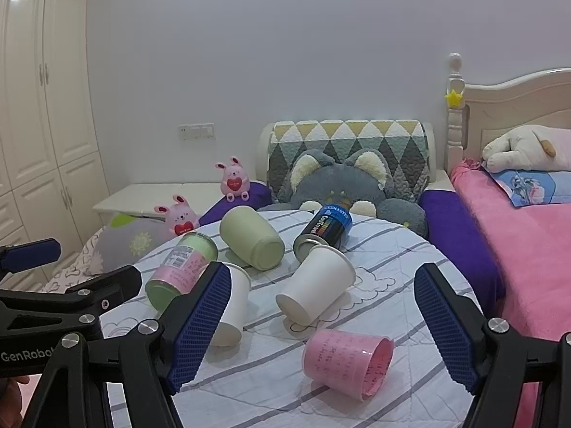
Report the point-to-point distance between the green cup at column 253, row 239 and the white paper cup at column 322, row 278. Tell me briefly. Looks like 13.9cm.
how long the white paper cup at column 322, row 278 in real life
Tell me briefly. 10.0cm.
